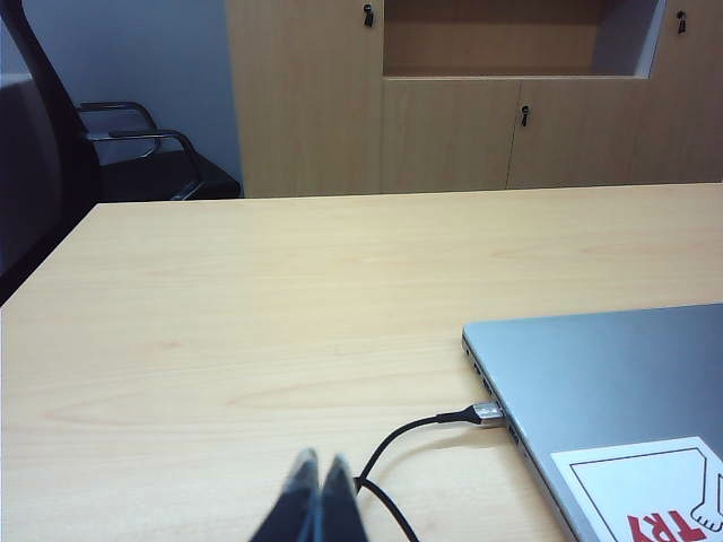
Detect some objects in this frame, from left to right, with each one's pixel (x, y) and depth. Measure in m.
- black office chair: [172, 169], 1.987 m
- wooden cabinet: [307, 73], 1.740 m
- wooden cabinet: [438, 134], 1.905 m
- black usb cable: [488, 414], 0.317 m
- wooden cabinet: [577, 132], 1.983 m
- silver laptop: [617, 417], 0.306 m
- wooden cabinet: [679, 131], 2.046 m

